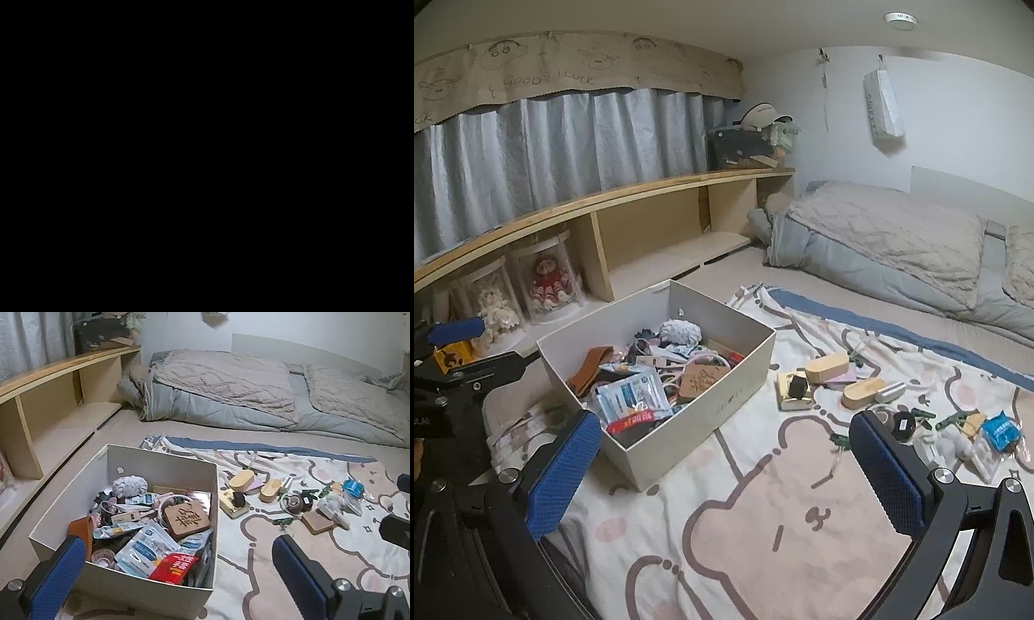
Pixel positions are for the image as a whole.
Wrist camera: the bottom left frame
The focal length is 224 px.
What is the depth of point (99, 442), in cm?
78.9
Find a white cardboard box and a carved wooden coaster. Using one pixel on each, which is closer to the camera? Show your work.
White cardboard box: at (143, 583), depth ≈ 24.6 cm
Carved wooden coaster: at (187, 518), depth ≈ 41.6 cm
Compare the depths: 24.6 < 41.6
Closer to the camera: white cardboard box
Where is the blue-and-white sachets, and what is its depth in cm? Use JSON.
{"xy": [143, 550], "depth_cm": 33.0}
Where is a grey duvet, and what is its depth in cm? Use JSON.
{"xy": [191, 405], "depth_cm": 93.3}
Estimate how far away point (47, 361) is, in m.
0.837
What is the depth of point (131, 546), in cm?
33.5
